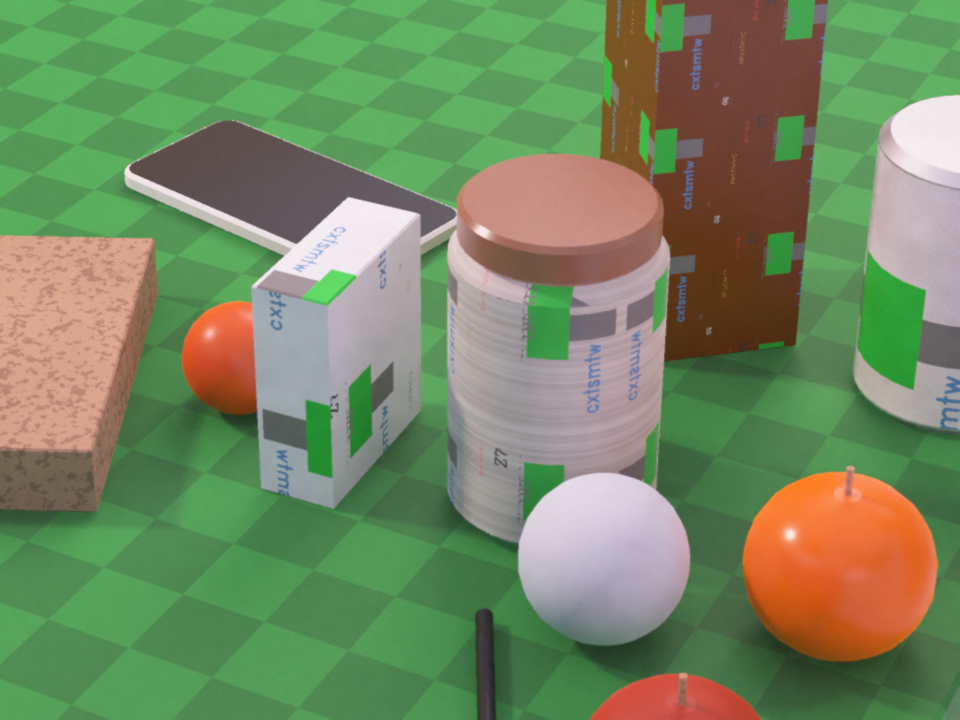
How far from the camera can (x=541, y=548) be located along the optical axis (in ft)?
2.50

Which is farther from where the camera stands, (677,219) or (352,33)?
(352,33)

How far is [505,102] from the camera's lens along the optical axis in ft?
3.72

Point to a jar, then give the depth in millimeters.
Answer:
[552,333], 777 millimeters

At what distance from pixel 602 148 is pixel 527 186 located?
16.2 centimetres

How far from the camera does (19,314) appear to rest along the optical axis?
35.90 inches

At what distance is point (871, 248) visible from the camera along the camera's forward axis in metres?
0.89

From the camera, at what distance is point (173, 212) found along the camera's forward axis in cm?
103.8

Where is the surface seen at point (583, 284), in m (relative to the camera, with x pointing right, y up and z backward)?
(0.034, 0.025, -0.773)

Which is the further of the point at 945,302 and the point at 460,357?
the point at 945,302

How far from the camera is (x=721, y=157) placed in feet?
2.93

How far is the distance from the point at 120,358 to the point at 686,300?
22.0cm

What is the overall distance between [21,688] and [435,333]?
25.7 cm

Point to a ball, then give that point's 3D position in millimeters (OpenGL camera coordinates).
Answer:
(604,559), at (40, -63, -753)

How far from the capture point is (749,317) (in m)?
0.94

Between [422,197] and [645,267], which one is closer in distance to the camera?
[645,267]

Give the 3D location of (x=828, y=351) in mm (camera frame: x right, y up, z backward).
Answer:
(139, 3, -946)

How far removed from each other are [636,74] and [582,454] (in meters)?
0.17

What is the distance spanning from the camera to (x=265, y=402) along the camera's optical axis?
83.9 centimetres
